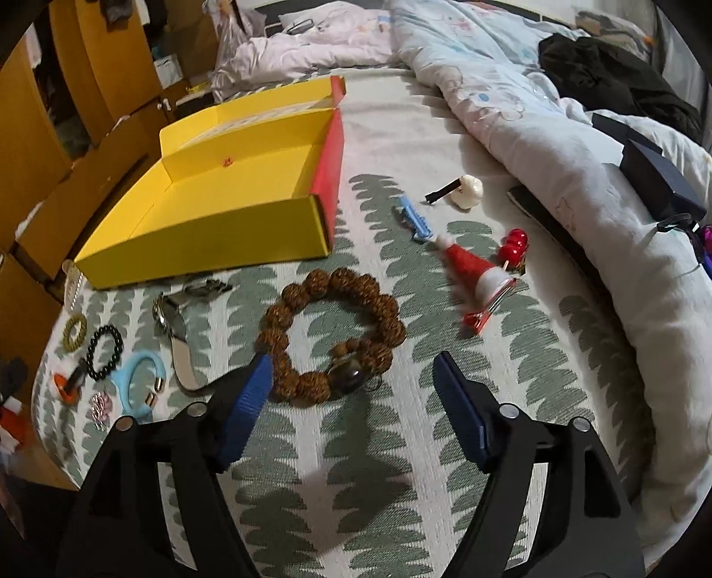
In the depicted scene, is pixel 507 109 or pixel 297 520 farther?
pixel 507 109

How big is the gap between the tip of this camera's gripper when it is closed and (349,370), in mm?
19

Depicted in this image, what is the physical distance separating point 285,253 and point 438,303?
0.118 meters

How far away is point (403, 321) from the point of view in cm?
17.8

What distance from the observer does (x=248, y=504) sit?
121mm

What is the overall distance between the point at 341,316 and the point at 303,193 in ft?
0.495

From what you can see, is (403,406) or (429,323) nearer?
(403,406)

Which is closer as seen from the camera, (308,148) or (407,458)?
(407,458)

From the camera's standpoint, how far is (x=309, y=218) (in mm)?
179

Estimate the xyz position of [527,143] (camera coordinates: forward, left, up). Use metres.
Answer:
(0.211, -0.180, 0.146)

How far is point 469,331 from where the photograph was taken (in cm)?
16.6

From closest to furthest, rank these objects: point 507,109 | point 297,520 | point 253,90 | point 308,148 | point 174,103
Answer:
1. point 297,520
2. point 507,109
3. point 308,148
4. point 253,90
5. point 174,103

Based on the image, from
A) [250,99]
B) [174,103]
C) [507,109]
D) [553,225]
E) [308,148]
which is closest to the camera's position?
[553,225]

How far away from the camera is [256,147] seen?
1.204 feet

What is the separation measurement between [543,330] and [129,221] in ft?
1.667

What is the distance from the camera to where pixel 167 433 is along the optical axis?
0.060 m

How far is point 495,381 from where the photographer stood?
0.146 metres

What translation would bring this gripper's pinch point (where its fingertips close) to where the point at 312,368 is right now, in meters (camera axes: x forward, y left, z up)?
(0.041, 0.026, -0.016)

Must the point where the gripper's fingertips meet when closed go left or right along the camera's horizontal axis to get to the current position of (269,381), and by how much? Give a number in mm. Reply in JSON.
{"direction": "left", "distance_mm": 35}

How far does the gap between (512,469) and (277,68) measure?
1019mm

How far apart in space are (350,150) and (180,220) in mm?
241

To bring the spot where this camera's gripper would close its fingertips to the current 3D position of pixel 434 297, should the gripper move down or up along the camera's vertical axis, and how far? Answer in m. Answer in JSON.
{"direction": "up", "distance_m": 0.029}

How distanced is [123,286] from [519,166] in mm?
475

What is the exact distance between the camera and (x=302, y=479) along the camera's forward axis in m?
0.129

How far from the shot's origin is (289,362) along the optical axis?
16.4 cm

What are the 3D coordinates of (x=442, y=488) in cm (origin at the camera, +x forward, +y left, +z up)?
(11.4, -4.9, -11.0)

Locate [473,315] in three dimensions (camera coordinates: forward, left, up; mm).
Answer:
(160, -76, -18)
